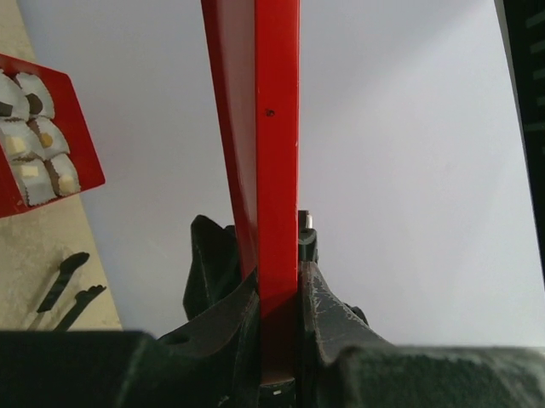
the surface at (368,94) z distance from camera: 0.746 meters.
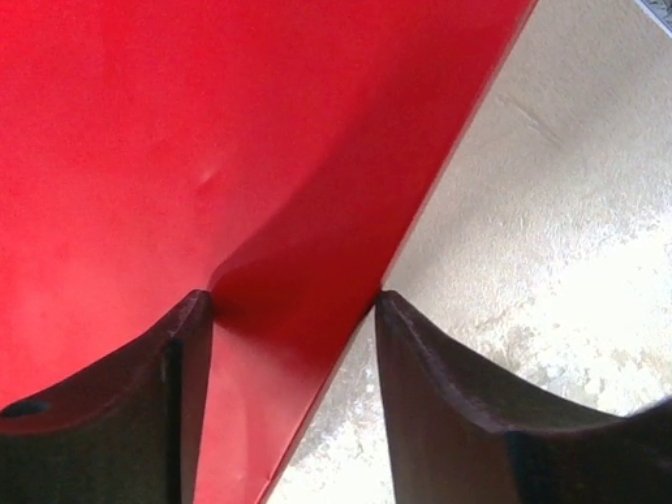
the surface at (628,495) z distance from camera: 0.043 meters.
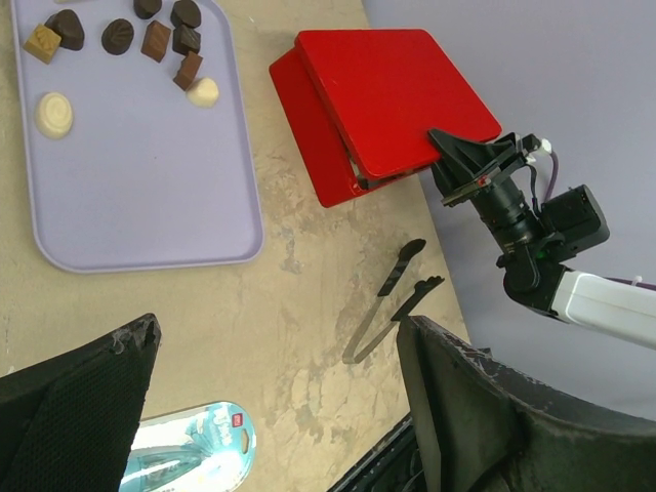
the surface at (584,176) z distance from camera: 0.648 meters.
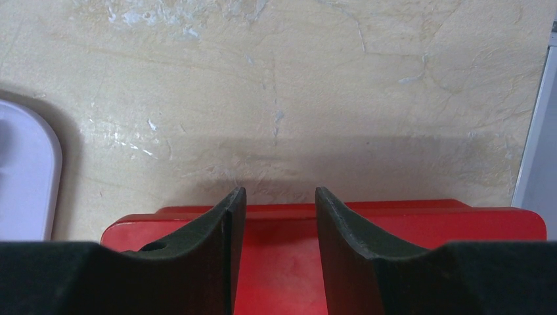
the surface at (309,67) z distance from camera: 0.202 meters.
